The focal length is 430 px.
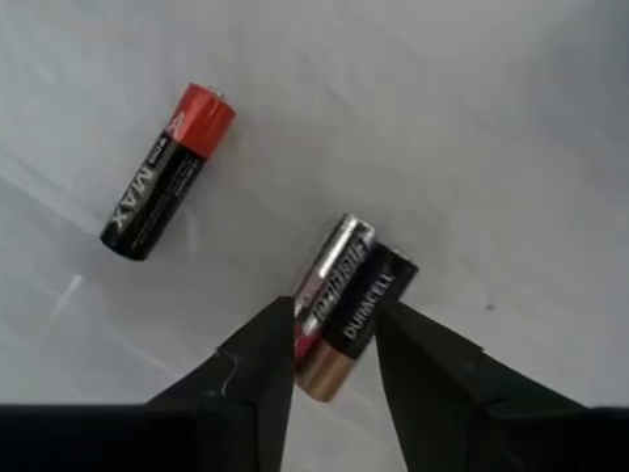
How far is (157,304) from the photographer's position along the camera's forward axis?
0.13 m

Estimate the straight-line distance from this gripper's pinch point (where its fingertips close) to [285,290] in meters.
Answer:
0.03

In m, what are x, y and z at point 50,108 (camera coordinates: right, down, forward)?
(-0.077, -0.037, 0.120)

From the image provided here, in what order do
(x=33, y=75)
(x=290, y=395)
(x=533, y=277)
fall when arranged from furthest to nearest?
(x=533, y=277) → (x=33, y=75) → (x=290, y=395)

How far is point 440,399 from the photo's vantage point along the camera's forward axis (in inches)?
2.70

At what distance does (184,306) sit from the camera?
133 millimetres

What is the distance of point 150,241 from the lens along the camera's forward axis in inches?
4.64

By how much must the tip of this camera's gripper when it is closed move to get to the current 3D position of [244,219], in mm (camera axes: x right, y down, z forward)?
(-27, -24, 21)

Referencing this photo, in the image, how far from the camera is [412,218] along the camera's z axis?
13.5 centimetres

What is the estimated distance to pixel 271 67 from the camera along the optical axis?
125mm

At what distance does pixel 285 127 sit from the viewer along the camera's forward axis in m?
0.13

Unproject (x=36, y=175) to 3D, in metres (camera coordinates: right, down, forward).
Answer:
(-0.083, -0.018, 0.123)

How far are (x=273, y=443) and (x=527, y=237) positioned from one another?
10.9 cm

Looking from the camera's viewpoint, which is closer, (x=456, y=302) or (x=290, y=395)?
(x=290, y=395)

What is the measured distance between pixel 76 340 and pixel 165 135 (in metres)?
0.07

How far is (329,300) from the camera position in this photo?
0.409 ft

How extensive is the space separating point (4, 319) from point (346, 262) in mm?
108

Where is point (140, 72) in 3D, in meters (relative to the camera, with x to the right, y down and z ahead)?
(-0.051, -0.047, 0.121)

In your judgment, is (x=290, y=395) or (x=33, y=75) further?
(x=33, y=75)

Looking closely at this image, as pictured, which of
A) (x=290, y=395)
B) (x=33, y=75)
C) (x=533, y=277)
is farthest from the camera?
(x=533, y=277)

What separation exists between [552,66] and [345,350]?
0.11m

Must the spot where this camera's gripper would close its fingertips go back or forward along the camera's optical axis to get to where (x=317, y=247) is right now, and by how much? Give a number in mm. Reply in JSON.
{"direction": "forward", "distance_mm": 24}

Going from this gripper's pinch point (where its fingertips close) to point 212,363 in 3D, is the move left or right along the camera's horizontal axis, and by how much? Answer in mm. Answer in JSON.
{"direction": "left", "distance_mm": 22}

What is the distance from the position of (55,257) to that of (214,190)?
53 mm

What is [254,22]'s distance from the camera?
0.401 feet
